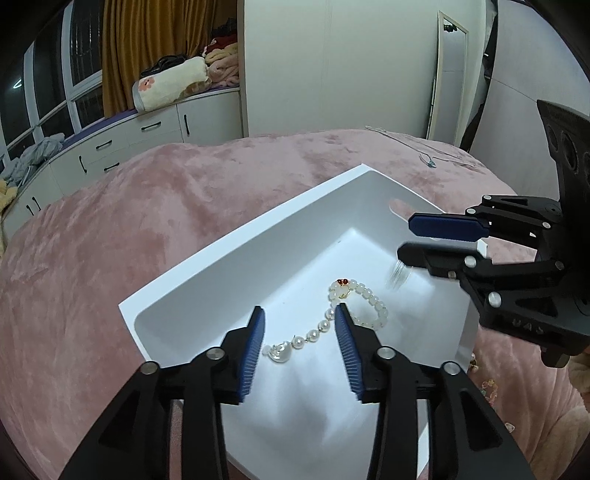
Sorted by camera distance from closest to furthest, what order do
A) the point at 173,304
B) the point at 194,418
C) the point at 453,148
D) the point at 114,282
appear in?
the point at 194,418, the point at 173,304, the point at 114,282, the point at 453,148

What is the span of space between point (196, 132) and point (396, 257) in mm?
1318

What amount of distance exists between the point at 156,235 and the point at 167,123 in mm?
1204

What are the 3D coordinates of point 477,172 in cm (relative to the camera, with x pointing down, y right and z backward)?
(-25.4, 56.2, -50.3)

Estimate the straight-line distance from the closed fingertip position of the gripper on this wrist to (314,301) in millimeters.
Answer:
109

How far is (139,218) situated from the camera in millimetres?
244

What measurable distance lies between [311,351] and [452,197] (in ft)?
1.39

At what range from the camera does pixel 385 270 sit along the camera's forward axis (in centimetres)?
27.9

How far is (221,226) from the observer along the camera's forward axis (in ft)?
0.95

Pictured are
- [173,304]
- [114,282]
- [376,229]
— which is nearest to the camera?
[173,304]

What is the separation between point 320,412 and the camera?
0.529 ft

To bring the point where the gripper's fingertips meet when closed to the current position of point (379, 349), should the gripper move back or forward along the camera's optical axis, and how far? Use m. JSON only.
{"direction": "back", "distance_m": 0.054}

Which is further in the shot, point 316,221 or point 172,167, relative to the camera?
point 172,167

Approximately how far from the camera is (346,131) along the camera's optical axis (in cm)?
56.9

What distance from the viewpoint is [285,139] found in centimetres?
52.5

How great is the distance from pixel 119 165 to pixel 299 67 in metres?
0.86

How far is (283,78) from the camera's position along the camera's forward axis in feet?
2.59

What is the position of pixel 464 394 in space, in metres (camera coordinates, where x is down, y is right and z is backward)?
(0.047, 0.057, -0.050)

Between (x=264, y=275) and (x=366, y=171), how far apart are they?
170mm

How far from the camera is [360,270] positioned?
27.5 centimetres

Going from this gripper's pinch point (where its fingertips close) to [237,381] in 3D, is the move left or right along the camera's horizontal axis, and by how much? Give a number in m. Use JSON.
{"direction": "left", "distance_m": 0.020}

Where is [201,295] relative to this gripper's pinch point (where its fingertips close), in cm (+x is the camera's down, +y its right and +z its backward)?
(-0.7, -6.3, -0.9)

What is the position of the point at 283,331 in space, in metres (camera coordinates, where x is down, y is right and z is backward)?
(0.073, -0.013, -0.209)

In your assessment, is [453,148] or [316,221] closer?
[316,221]

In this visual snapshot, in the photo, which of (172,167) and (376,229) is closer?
(376,229)

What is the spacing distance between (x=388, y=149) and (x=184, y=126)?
3.781ft

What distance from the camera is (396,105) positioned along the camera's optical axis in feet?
3.50
